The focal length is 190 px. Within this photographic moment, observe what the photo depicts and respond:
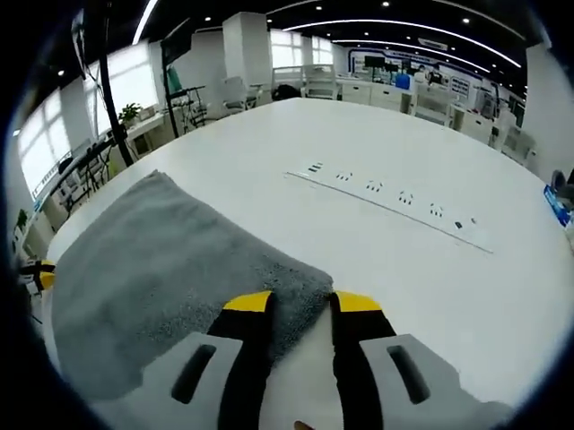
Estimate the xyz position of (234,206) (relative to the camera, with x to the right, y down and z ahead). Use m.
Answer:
(-0.070, -0.003, 0.204)

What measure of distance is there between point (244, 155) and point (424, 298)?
0.317 metres

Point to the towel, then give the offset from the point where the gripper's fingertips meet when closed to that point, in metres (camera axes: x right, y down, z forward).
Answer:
[152, 269], offset (-0.144, 0.000, 0.003)

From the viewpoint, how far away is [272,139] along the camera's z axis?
0.356 meters

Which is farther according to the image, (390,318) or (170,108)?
(170,108)

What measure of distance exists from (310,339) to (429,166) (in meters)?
0.307

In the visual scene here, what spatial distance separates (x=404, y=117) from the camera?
51.3 cm

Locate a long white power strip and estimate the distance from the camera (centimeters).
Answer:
(385, 193), 20.7 centimeters

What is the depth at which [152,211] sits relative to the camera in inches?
7.75

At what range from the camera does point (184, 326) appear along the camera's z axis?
0.088 metres

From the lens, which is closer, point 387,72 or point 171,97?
point 171,97

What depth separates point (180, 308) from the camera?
3.89 inches

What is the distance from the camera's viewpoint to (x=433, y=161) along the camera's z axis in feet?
0.892

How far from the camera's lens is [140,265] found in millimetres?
133

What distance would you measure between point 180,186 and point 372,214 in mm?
263

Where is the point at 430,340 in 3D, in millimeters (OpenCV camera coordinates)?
(92, 91, 82)

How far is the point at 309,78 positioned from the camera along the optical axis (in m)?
2.185

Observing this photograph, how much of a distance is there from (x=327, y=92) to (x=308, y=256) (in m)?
2.654
